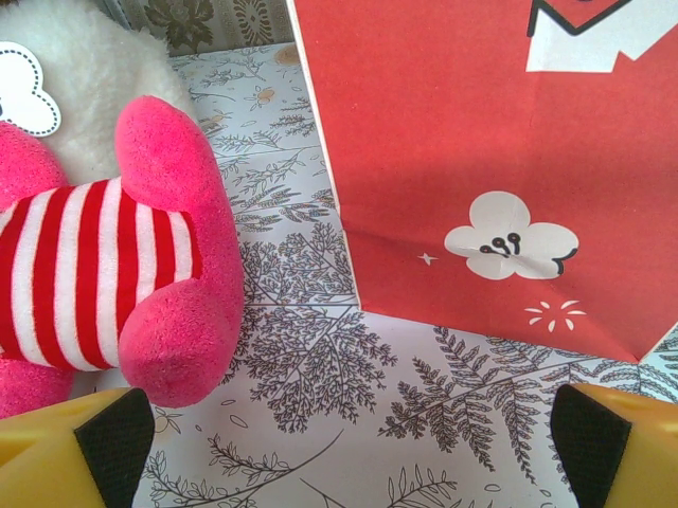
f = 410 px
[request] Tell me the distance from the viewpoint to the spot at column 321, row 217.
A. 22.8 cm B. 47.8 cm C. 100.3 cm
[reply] A
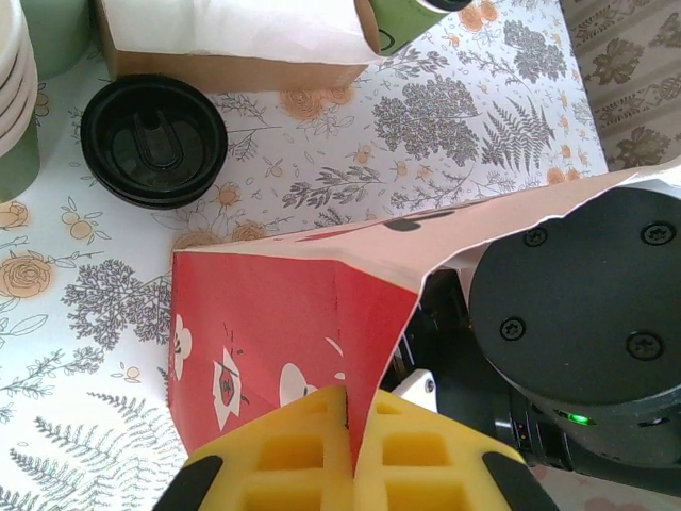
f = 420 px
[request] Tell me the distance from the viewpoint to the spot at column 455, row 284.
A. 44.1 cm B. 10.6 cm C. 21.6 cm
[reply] C
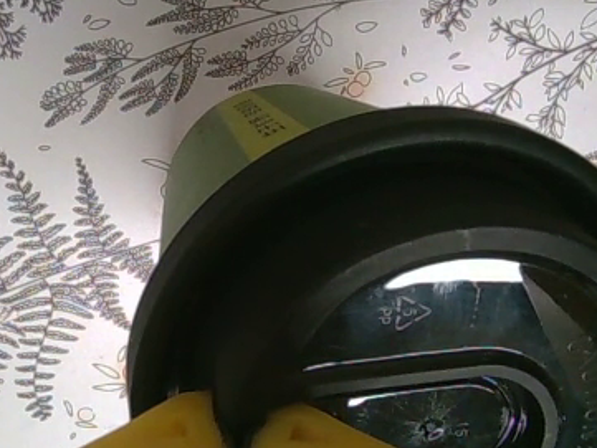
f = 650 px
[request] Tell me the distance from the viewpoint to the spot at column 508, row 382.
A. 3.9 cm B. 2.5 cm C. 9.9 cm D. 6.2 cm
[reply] C
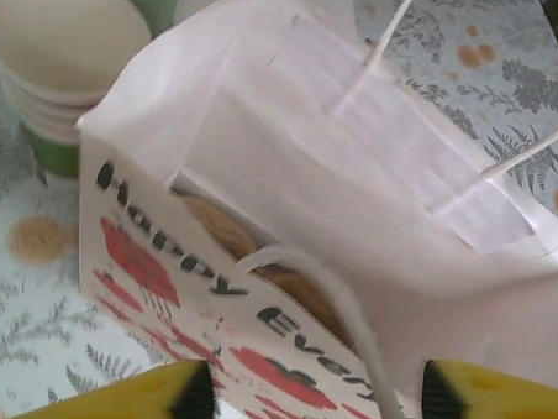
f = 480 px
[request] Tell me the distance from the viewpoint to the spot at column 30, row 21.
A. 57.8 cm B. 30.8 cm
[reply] B
